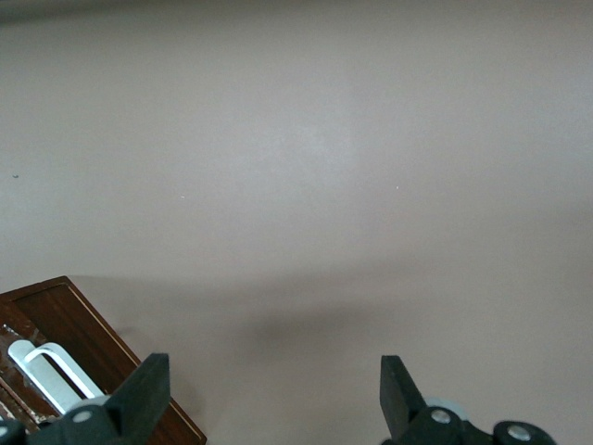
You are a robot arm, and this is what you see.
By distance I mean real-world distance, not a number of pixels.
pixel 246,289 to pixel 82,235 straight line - 284 millimeters
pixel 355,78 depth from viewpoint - 561 millimeters
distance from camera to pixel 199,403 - 627 millimeters
